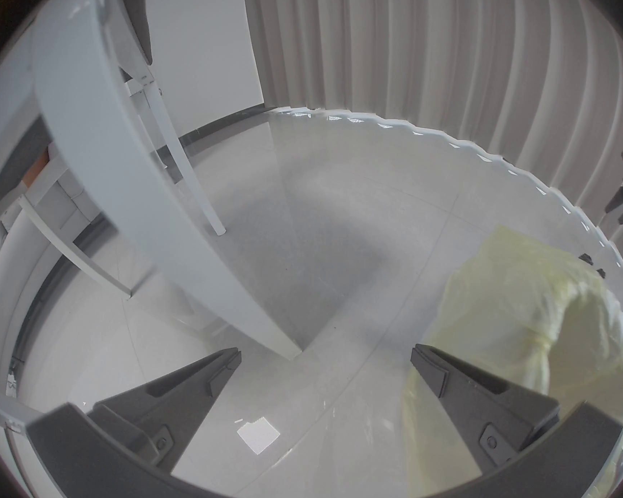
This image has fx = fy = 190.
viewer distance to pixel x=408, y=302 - 32.7cm
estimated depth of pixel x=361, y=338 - 29.8cm
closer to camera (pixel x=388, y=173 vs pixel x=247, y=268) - pixel x=247, y=268
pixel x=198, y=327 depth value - 34.1cm
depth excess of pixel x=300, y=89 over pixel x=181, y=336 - 93.3cm
